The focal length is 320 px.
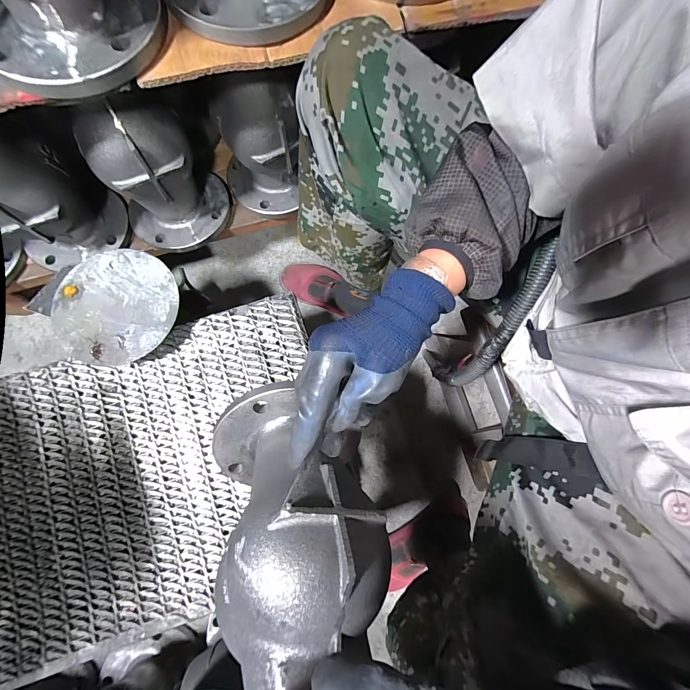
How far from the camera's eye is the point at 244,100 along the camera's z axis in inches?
15.92

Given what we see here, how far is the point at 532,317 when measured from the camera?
1.067 ft

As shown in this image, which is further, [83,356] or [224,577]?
[83,356]

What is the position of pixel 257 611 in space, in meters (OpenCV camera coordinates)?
(-0.059, 0.179, 0.217)

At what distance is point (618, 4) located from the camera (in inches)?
6.79

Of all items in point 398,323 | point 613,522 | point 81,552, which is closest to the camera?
point 398,323

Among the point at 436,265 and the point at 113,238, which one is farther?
the point at 113,238

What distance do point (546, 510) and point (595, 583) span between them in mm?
64

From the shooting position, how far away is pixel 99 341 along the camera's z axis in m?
0.43

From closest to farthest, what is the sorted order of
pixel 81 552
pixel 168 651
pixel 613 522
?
pixel 613 522 → pixel 81 552 → pixel 168 651

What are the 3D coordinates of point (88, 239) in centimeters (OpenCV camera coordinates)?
(-43.2, -17.7, 54.4)

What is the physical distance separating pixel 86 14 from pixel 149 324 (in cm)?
30.8

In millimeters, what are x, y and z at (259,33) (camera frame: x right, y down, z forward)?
(-82, -298, 310)

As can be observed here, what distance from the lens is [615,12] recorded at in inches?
6.91

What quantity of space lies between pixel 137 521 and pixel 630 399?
0.56m

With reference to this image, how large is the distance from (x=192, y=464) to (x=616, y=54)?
565mm

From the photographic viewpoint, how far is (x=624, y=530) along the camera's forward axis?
26.3 cm

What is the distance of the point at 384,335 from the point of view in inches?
9.35

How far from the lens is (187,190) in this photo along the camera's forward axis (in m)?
0.48

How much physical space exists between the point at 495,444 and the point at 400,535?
281mm

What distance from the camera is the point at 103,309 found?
1.448ft

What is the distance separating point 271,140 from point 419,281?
1.150ft
